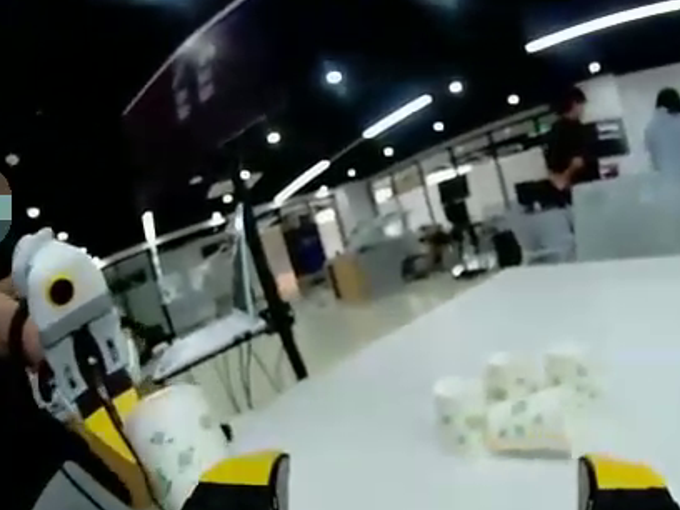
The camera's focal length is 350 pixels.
Operator: What's the range from the camera to the spot at pixel (524,192)?
[a] 2.68 m
[b] 7.13 m
[c] 4.38 m
[d] 11.63 m
Robot: c
Operator: Distance of the spot at pixel (199,462) from the lens?
[a] 0.11 m
[b] 0.17 m
[c] 0.27 m
Robot: b
Operator: Out of the spot at pixel (354,309) and the spot at pixel (410,72), which one is the farther away?
[a] the spot at pixel (354,309)
[b] the spot at pixel (410,72)
Robot: a
Operator: Would you say the spot at pixel (660,317) sits under 0.26 m away from the camera?
[a] Yes
[b] No
Robot: b
Operator: How far away does the spot at pixel (380,342) sit from the point where this was shot?
[a] 0.40 m
[b] 1.78 m
[c] 0.84 m
[d] 0.19 m
Robot: c
Operator: Give the depth of the spot at pixel (570,70) relative to the camera.
[a] 1.51 m
[b] 2.38 m
[c] 5.90 m
[d] 3.75 m
Robot: d
Operator: dist the spot at pixel (410,72) to the spot at pixel (660,317)?
[a] 13.73 m
[b] 7.56 m
[c] 4.16 m
Robot: c
Operator: How far apart, point to point, are the spot at pixel (354,309) and the spot at pixel (199,462)?
[a] 7.87 m
[b] 4.84 m
Robot: b
